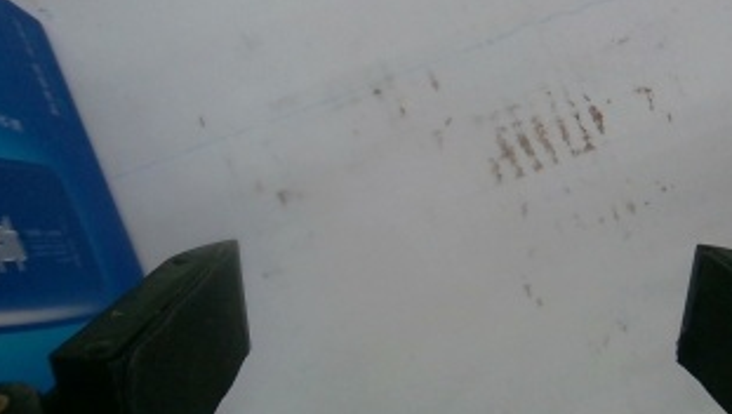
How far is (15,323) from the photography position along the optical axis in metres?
0.169

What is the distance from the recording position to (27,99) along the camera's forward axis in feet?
0.769

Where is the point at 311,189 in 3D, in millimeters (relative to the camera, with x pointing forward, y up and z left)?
(280, 9, 28)

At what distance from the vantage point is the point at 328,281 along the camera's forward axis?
0.912 feet

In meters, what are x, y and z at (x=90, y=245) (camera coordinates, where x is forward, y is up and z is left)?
(0.234, -0.017, 0.120)

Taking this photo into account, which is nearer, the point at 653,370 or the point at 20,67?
the point at 20,67

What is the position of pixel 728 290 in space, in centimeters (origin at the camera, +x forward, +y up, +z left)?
(7.7, -1.3, -5.8)

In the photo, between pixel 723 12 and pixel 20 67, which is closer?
pixel 20 67

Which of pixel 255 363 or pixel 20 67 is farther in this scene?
pixel 255 363

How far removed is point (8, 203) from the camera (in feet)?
0.626

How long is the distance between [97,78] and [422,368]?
231mm

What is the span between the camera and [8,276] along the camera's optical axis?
175mm

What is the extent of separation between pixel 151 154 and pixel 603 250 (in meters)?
0.253

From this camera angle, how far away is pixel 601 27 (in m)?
0.286

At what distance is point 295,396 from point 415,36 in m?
0.208

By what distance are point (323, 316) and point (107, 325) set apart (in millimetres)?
212

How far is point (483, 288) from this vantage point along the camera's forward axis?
0.278 metres

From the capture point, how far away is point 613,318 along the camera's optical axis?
0.279 meters

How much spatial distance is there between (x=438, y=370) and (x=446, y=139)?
12.8cm

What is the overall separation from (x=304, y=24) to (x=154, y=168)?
11.1 cm

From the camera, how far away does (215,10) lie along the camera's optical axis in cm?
28.4
